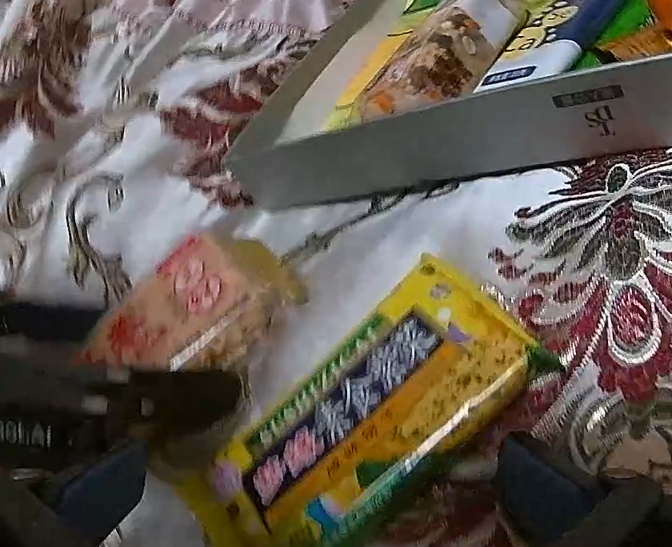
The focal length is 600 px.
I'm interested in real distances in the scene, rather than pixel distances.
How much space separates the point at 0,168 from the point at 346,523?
1.375ft

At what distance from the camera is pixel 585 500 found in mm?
92

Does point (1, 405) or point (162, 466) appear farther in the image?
point (162, 466)

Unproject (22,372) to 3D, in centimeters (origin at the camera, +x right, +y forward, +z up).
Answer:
(-8.5, 14.6, -2.6)

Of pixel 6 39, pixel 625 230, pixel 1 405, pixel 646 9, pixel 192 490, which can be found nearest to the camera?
pixel 1 405

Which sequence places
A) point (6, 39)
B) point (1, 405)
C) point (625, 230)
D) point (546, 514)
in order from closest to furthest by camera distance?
point (546, 514), point (1, 405), point (625, 230), point (6, 39)

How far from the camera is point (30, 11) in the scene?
1.542 ft

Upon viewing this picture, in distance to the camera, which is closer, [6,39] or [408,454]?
[408,454]

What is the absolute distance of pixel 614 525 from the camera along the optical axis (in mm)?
72

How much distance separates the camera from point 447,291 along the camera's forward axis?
168 mm

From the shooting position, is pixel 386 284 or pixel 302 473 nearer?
pixel 302 473

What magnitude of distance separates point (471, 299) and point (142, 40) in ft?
1.54

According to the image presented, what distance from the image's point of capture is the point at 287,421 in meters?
0.17

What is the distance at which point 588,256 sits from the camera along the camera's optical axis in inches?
6.28

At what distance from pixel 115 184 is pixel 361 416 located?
23.8 centimetres

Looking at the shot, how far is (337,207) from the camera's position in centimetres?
27.0

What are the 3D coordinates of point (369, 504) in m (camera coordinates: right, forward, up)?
(0.009, 0.143, -0.058)

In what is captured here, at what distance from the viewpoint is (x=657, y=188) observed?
15.7 cm

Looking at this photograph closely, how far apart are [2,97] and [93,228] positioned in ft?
0.72

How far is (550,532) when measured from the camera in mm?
104

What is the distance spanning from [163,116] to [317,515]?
0.29m

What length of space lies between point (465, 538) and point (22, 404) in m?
0.12

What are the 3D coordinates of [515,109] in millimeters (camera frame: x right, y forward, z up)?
(60, 189, 55)
